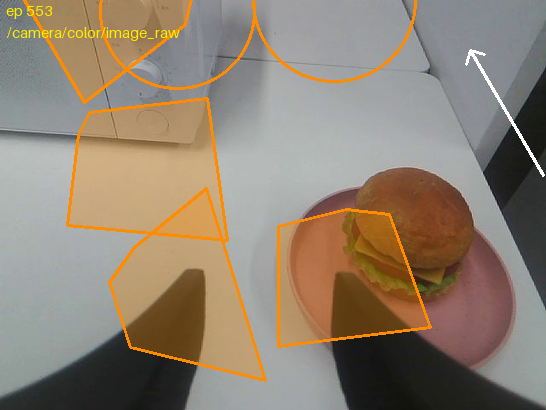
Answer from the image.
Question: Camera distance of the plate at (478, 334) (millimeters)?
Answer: 365

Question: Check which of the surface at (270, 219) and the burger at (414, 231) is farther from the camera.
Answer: surface at (270, 219)

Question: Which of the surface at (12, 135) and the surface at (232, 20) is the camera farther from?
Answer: surface at (232, 20)

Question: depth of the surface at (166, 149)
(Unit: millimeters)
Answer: 530

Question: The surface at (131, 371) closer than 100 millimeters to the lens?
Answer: yes

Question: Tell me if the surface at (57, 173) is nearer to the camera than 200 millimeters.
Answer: no

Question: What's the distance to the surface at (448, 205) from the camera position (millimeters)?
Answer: 350

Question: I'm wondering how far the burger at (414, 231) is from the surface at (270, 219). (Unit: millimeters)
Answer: 164

